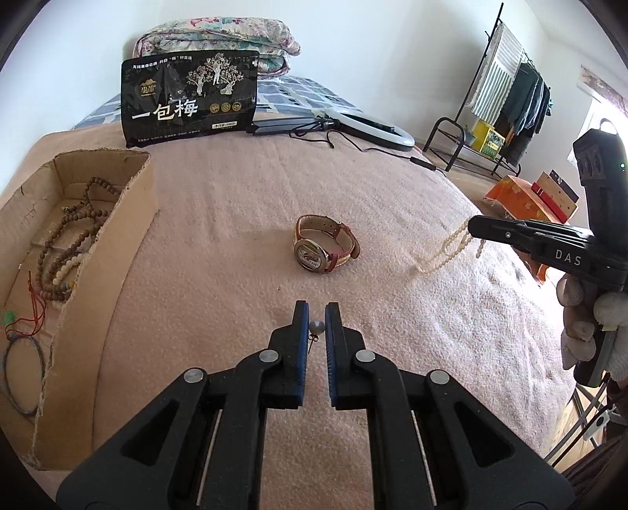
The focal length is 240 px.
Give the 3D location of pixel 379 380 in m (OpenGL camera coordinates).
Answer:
(0.020, -0.042, -0.066)

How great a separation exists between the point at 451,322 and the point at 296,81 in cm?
137.7

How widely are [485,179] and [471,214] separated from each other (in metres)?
2.244

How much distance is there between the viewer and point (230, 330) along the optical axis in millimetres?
152

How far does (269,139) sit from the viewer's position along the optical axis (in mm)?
382

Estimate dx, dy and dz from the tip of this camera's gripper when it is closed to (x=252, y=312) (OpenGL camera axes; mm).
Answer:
(-45, -12, -36)

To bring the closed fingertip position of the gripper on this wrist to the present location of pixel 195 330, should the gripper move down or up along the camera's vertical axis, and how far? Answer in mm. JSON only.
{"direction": "down", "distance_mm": 22}

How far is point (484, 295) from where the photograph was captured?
0.245 meters

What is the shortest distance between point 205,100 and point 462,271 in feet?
1.492

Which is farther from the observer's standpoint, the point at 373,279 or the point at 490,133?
the point at 490,133

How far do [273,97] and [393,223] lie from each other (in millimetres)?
648

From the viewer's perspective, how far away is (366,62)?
4.345ft

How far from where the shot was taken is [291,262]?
0.209m

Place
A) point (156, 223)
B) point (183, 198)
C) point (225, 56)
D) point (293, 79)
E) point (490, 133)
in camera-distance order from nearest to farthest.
1. point (156, 223)
2. point (183, 198)
3. point (225, 56)
4. point (293, 79)
5. point (490, 133)

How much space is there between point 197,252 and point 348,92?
5.776 ft

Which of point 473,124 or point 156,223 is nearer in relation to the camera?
point 156,223

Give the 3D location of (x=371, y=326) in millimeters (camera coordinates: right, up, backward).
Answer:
(46, -64, -183)

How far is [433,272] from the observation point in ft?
0.811

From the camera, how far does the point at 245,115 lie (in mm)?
370

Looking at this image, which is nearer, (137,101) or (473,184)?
(137,101)

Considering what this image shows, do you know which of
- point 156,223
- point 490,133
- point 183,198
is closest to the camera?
point 156,223

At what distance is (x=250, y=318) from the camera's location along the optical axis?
162 mm

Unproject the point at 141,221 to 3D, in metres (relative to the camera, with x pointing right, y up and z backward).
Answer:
(-0.146, 0.022, -0.165)

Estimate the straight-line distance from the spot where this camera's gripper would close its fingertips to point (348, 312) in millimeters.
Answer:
65

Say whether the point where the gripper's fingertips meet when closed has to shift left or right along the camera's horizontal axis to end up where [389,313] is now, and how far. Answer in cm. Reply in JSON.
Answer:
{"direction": "right", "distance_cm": 6.4}

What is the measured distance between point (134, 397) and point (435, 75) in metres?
2.350

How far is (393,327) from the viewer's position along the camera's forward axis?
188 mm
